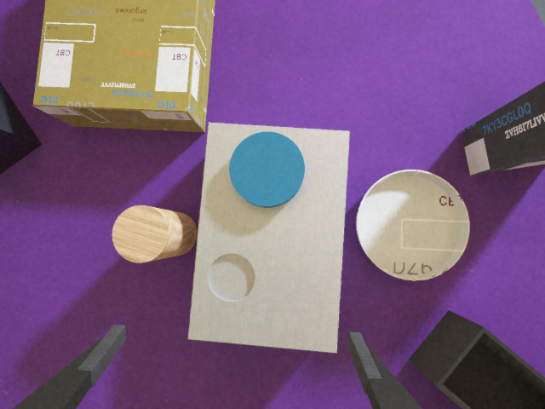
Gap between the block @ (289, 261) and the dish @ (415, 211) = 14 mm
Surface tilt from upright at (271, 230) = 90°
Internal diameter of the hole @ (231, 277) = 28 mm
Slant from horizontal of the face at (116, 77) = 0°
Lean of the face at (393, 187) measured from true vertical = 90°
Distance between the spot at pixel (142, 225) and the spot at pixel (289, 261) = 86 mm
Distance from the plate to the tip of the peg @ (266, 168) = 11 mm
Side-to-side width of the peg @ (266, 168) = 43 mm
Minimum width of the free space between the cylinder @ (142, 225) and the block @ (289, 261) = 12 mm
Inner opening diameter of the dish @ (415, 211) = 73 mm
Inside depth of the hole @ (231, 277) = 3 mm
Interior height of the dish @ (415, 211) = 9 mm
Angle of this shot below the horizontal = 85°
